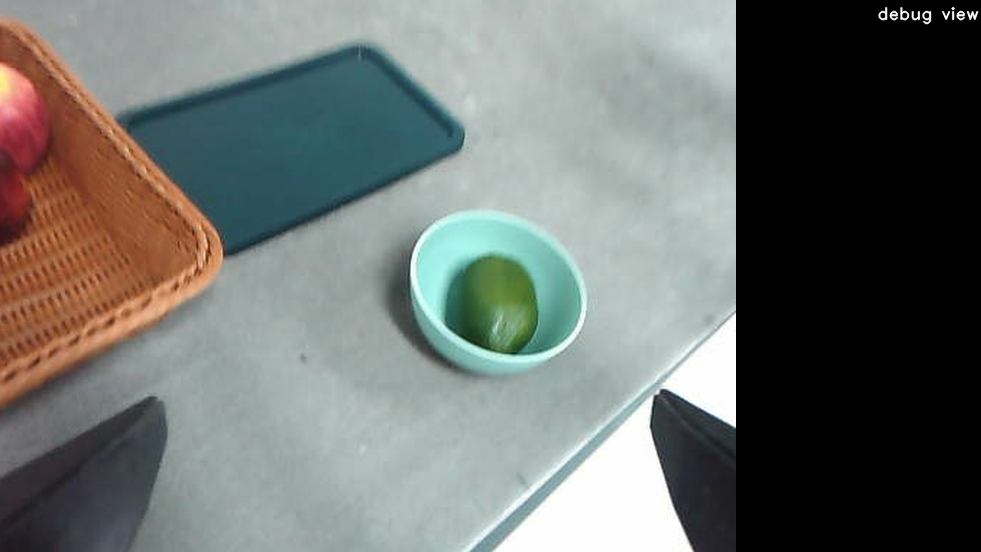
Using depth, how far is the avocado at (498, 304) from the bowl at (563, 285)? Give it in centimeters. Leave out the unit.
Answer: 6
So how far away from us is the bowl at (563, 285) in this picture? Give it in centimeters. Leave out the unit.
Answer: 45
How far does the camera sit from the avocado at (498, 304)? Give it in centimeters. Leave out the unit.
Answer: 43
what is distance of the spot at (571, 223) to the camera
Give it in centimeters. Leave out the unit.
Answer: 55
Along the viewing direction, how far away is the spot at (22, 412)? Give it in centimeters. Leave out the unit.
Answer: 39
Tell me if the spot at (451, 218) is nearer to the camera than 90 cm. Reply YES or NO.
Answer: YES
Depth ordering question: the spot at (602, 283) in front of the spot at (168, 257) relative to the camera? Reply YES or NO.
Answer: NO
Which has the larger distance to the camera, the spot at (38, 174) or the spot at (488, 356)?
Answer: spot at (38, 174)
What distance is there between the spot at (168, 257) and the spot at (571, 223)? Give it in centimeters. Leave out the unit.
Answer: 32
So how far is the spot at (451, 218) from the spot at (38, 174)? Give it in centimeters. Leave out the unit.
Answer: 30
